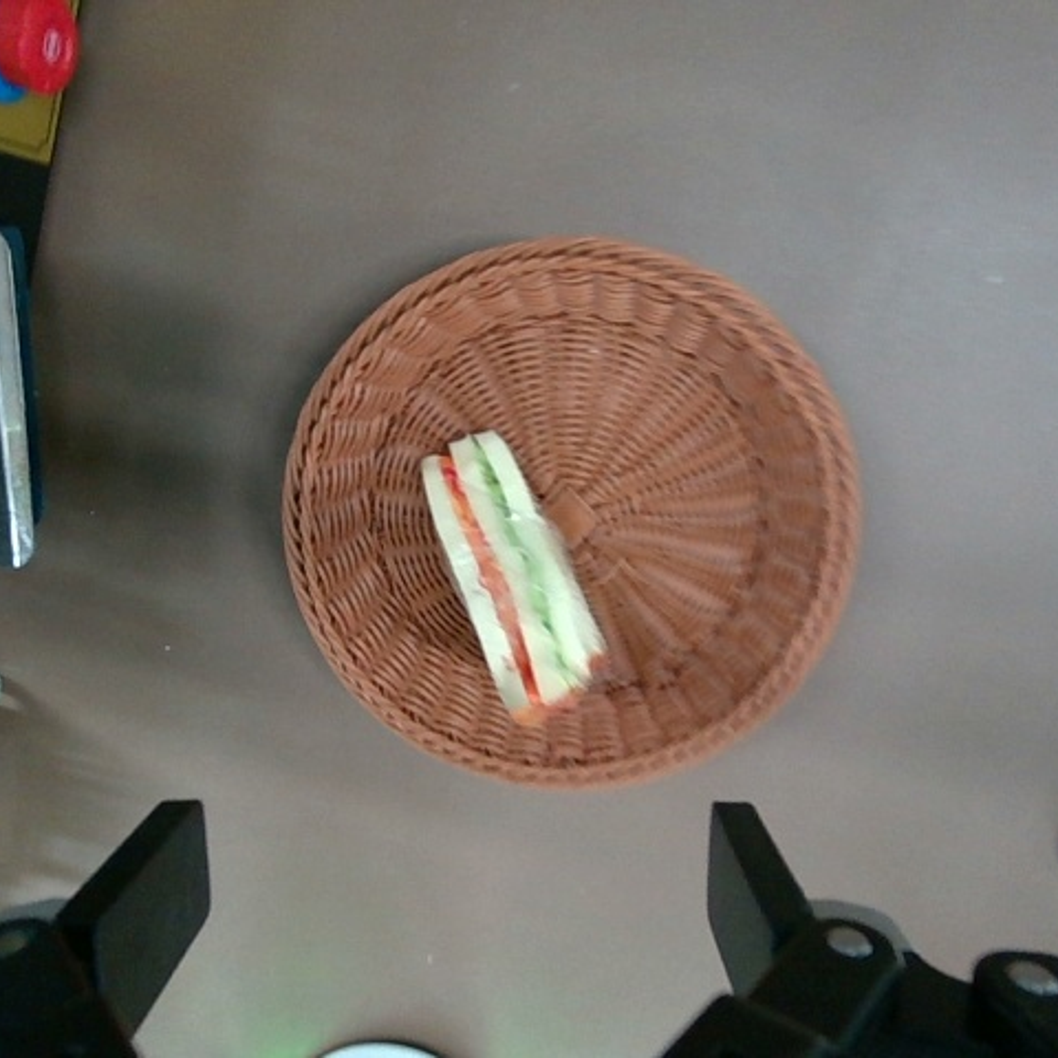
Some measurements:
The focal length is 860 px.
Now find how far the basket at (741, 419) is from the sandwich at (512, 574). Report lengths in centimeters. 15.1 cm.
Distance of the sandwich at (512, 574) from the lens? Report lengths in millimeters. 411 mm.
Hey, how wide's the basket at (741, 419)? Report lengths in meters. 0.290 m.
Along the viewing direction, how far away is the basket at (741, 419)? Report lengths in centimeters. 45.4 cm.
